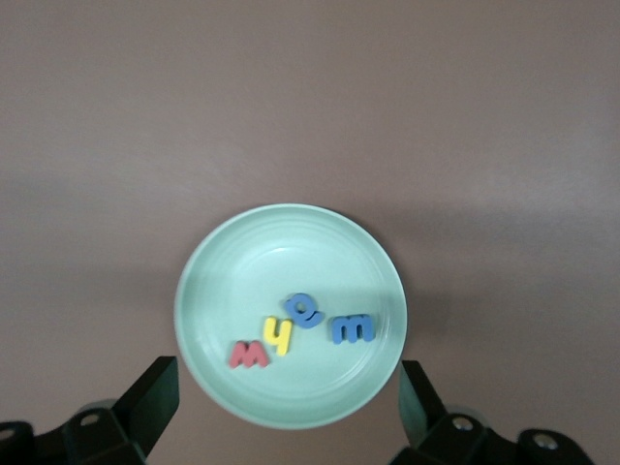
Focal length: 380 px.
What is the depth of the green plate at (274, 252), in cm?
32.9
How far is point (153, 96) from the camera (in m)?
0.334
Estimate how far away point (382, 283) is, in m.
0.328
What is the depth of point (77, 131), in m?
0.339
